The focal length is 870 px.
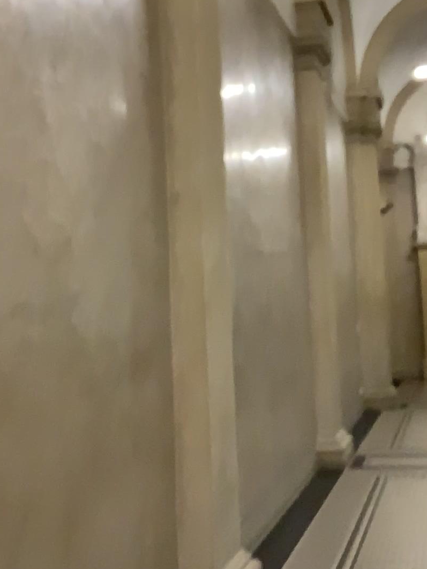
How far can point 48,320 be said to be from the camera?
3.15 m

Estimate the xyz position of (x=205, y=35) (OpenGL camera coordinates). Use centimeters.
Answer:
(-5, 132, -454)

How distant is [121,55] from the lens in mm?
3899

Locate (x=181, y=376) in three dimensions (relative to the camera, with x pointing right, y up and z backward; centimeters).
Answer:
(-16, -46, -440)

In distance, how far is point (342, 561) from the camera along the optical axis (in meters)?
4.94

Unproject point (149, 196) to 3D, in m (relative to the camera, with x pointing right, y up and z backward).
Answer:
(-0.31, 0.42, -4.17)

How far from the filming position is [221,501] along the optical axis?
4.64m

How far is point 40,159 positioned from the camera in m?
3.13

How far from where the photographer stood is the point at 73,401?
10.9ft

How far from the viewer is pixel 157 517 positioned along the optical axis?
165 inches

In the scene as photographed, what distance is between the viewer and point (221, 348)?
467 cm

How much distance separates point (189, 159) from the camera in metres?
4.44
